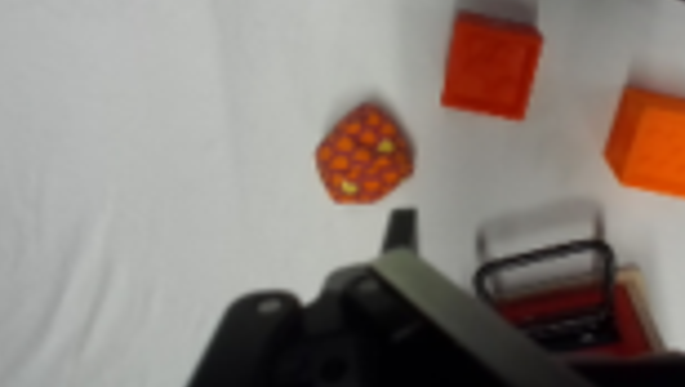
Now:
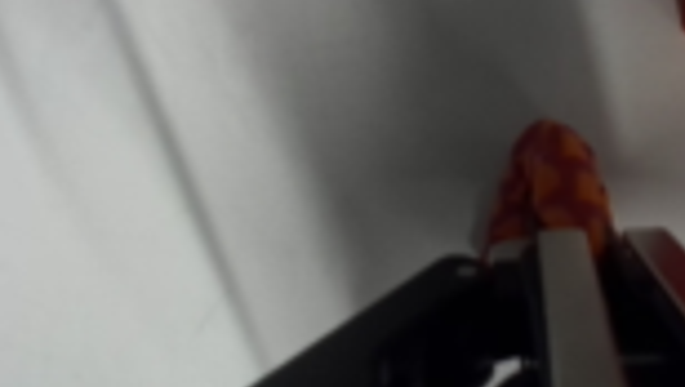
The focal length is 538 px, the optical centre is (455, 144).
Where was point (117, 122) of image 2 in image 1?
[194, 48]
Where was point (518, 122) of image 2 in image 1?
[365, 99]
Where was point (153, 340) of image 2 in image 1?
[184, 144]
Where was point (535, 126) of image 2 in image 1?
[370, 103]
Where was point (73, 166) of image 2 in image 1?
[170, 60]
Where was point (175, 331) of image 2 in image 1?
[195, 144]
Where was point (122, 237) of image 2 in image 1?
[183, 96]
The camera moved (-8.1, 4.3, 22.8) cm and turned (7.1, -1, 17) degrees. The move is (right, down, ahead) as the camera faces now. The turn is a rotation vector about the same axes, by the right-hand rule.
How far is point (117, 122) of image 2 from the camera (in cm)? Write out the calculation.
Same point in image 1: (194, 48)
Lens distortion: small
Without the rotation = (194, 48) rotated by (-7.1, 1, -17) degrees = (200, 193)
Shift in x = 200 − 117 = 83 px
Pixels from centre = 200 − 455 = -255 px
Depth = (focal length × move right − pixels from centre × move ahead) ÷ shift = (538 × (-8.1) − (-255) × 22.8) ÷ 83 = (-4357.8 − (-5814)) ÷ 83 = 1456.2 ÷ 83 = 17.5 cm
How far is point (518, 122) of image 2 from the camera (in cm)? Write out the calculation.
Same point in image 1: (365, 99)
Lens distortion: small
Without the rotation = (365, 99) rotated by (-7.1, 1, -17) degrees = (375, 192)
Shift in x = 375 − 518 = -143 px
Pixels from centre = 375 − 455 = -80 px
Depth = (focal length × move right − pixels from centre × move ahead) ÷ shift = (538 × (-8.1) − (-80) × 22.8) ÷ (-143) = (-4357.8 − (-1824)) ÷ (-143) = -2533.8 ÷ (-143) = 17.7 cm
